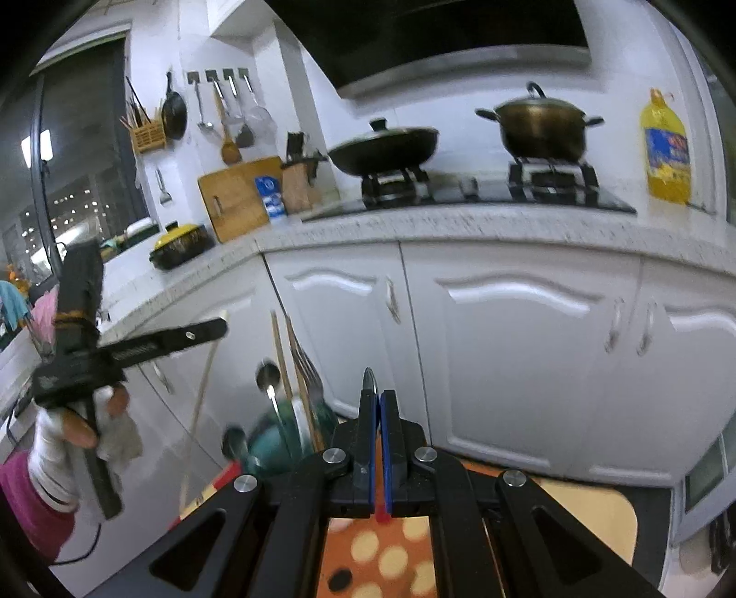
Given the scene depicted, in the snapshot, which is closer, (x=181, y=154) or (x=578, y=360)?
(x=578, y=360)

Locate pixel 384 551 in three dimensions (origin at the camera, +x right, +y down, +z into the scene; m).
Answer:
(0.017, 0.258, 0.250)

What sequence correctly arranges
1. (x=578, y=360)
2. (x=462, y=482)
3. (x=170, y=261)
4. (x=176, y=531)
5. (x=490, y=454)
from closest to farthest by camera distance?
(x=176, y=531)
(x=462, y=482)
(x=578, y=360)
(x=490, y=454)
(x=170, y=261)

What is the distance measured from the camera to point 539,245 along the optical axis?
0.374m

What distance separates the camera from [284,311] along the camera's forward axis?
0.879 m

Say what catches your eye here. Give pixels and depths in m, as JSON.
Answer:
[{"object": "pot", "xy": [542, 127], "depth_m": 0.404}, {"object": "speckled counter", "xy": [459, 228], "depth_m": 0.417}, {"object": "wooden table", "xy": [579, 511], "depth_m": 0.211}, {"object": "fork", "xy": [309, 368], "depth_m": 0.289}, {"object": "teal cup", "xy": [271, 449], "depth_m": 0.297}, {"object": "spoon", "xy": [267, 375], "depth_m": 0.289}]

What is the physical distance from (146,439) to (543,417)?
3.227ft

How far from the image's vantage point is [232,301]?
28.41 inches

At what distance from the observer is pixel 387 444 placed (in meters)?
0.090

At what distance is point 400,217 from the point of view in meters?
0.465

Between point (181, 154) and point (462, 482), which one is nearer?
point (462, 482)

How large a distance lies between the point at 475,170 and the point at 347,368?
802 millimetres

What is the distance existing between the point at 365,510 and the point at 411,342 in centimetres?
59.3

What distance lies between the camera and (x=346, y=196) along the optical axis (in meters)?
1.166

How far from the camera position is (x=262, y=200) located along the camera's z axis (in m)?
0.995

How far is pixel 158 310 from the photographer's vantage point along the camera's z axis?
52.8 centimetres

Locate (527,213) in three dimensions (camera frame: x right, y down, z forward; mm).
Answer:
(231, -165, 347)

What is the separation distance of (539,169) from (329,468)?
2.602 feet
